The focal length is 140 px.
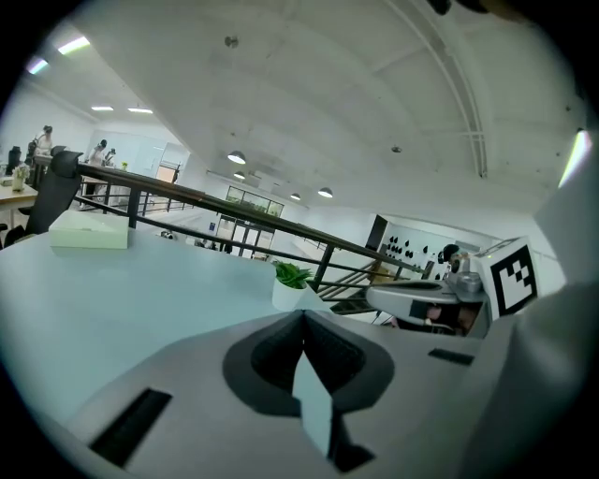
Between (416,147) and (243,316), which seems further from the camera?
(416,147)

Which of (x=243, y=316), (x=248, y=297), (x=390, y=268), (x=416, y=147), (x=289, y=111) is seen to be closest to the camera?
(x=243, y=316)

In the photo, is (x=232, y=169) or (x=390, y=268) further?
(x=232, y=169)

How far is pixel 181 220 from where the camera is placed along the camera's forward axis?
397.5 centimetres

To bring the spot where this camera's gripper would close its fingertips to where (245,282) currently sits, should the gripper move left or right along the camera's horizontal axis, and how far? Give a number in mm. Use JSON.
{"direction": "left", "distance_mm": 224}

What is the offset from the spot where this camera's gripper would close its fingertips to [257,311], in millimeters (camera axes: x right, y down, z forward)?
(-138, 163, 288)

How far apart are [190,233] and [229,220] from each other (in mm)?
7808

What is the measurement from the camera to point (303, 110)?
2.626 metres

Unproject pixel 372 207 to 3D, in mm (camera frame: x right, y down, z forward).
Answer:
(2317, -1072, 4138)

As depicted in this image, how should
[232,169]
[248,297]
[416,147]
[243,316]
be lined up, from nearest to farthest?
[243,316], [248,297], [416,147], [232,169]

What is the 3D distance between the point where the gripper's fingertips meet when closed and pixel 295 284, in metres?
0.331

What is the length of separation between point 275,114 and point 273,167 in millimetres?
3268

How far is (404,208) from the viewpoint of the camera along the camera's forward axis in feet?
10.539

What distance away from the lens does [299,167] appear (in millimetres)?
5538

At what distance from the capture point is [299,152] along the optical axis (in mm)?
4442

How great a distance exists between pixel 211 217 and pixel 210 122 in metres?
4.969

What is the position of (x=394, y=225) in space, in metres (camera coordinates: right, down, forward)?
(3.858, -0.610, 5.134)

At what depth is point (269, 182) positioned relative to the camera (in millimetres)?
6380

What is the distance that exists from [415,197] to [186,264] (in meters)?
4.416

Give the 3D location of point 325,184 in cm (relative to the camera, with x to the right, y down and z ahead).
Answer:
(115.9, -259.5, 620.4)

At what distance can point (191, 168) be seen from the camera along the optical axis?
4195mm

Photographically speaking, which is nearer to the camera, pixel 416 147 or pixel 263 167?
pixel 416 147

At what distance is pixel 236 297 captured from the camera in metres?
0.414

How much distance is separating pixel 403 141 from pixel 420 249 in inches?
142.15

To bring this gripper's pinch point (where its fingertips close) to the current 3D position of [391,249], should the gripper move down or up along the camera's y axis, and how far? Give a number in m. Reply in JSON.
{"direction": "down", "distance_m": 0.286}

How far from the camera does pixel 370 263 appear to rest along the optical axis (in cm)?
359.8

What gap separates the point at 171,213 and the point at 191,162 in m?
2.048
